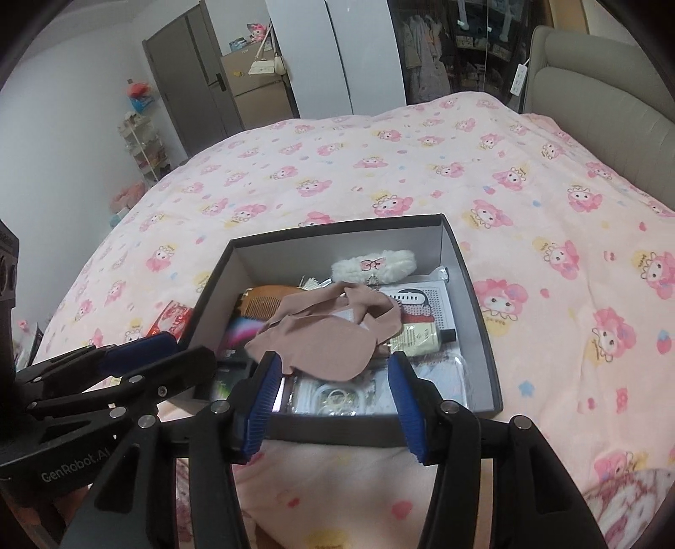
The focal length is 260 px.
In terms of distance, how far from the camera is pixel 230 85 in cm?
144.7

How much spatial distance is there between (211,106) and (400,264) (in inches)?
107.86

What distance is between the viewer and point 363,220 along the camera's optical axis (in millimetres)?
313

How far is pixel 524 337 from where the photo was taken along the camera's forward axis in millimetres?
246

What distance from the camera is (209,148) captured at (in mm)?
1107

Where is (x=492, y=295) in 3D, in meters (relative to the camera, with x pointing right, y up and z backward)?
(0.210, -0.009, -0.299)

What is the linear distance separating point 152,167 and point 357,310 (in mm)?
2598

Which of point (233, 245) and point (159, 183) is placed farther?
point (159, 183)

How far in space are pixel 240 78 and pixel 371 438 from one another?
223.6 cm

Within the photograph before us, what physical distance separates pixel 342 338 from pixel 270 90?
2.025 metres

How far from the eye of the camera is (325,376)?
0.742ft

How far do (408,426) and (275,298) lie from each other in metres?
0.263

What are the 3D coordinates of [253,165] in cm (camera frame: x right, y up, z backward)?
(-26.9, 41.4, -77.4)

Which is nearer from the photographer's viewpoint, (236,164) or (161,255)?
(161,255)

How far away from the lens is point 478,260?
13.44 inches

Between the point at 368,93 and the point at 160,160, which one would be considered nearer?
the point at 368,93

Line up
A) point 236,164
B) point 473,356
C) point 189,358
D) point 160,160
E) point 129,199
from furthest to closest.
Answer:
point 160,160 > point 129,199 > point 236,164 > point 473,356 > point 189,358

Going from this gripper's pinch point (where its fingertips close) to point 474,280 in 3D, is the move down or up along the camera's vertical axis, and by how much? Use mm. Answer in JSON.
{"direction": "up", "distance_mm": 48}

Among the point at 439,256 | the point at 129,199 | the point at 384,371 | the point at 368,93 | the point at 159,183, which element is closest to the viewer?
the point at 384,371

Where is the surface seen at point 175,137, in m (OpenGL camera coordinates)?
(-1.742, 1.663, -2.116)

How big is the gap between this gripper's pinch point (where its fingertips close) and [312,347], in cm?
12.4

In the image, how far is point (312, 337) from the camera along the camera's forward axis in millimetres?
258

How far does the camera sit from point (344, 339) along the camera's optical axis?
9.68 inches

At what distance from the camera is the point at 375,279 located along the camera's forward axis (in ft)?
1.022

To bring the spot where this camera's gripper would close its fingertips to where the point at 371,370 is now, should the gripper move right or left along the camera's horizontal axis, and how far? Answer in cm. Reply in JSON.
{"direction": "right", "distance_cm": 3.5}

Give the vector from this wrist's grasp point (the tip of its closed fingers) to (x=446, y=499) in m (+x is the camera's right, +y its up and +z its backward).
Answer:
(0.024, -0.011, 0.089)

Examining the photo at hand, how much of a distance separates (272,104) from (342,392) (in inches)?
81.79
